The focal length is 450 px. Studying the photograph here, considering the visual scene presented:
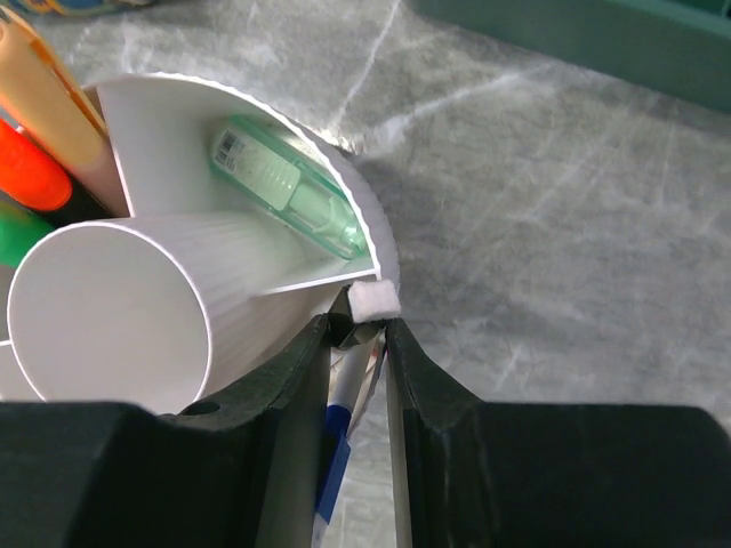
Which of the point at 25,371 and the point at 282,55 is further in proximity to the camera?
the point at 282,55

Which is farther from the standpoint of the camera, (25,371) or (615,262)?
(615,262)

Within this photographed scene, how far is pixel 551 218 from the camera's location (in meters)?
0.216

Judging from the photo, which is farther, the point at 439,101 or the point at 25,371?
the point at 439,101

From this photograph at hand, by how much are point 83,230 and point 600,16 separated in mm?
165

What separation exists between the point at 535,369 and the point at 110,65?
27.1 cm

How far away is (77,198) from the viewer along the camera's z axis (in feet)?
0.457

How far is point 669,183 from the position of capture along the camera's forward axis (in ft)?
0.676

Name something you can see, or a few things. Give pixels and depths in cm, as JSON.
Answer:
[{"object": "thin white pen", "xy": [339, 428], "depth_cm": 12.7}, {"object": "tub already held orange highlighters", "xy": [34, 126], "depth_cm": 11.7}]

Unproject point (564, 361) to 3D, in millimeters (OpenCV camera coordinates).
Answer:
(96, 45, 226)

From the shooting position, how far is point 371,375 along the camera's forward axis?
0.482ft

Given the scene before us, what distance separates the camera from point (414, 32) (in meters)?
0.210

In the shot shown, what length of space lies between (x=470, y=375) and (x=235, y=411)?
179 mm

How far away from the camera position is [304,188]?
173 millimetres

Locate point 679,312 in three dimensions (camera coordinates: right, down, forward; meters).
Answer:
(0.147, 0.020, 0.215)

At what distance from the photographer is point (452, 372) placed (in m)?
0.234

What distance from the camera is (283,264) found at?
0.168 m

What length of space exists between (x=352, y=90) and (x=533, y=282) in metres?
0.130
